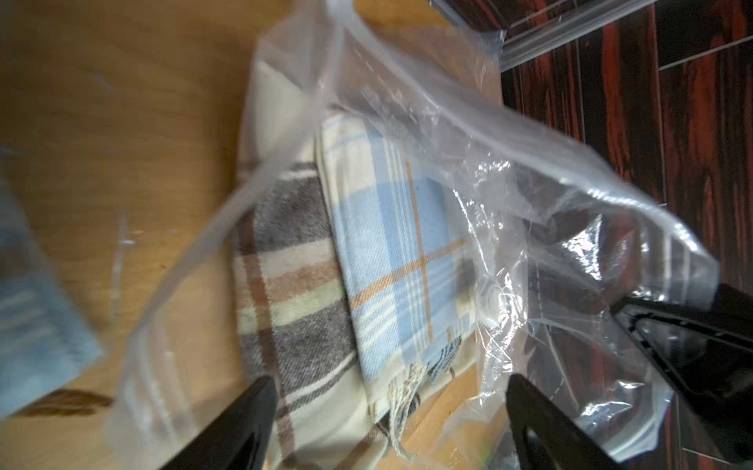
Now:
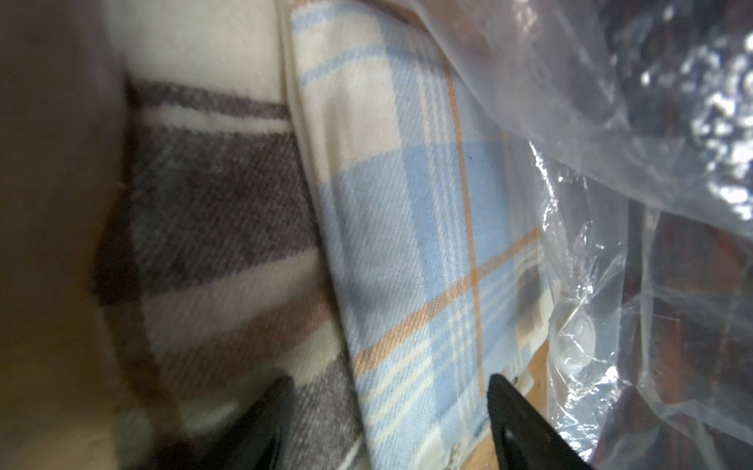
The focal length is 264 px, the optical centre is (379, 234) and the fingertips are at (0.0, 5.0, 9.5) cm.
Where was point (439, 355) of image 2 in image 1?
[400, 305]
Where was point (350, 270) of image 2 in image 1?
[349, 249]
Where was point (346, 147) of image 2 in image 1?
[347, 184]
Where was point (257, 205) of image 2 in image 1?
[302, 213]
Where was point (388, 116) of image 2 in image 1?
[368, 167]
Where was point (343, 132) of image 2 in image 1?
[345, 176]
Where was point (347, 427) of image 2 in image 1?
[346, 340]
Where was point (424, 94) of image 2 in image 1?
[388, 155]
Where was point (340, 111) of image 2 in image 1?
[344, 166]
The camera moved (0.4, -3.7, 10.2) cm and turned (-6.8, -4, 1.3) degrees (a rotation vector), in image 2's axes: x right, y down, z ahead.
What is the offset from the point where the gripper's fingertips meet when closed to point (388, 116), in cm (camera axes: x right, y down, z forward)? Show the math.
Same point in image 1: (368, 167)
Lens distortion: small, but non-square pixels can throw off triangulation
Estimated depth ~ 10.2 cm
Right of the camera ~ 0.3 cm
Down from the camera ~ -4.3 cm
From the fingertips = (right, down, depth) - fingertips = (0.3, -4.3, 10.2) - (0.0, 5.0, 9.5) = (0.3, -9.3, 0.7) cm
Would the fingertips close on that exact spot? no
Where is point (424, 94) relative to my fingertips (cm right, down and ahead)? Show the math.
Same point in image 1: (388, 155)
Lens distortion: small, but non-square pixels can throw off triangulation
Estimated depth ~ 11.3 cm
Right of the camera ~ 1.9 cm
Down from the camera ~ -5.6 cm
From the fingertips = (right, down, depth) - fingertips = (1.9, -5.6, 11.3) - (0.0, 5.0, 9.5) = (1.9, -10.6, 1.8) cm
Would the fingertips close on that exact spot? no
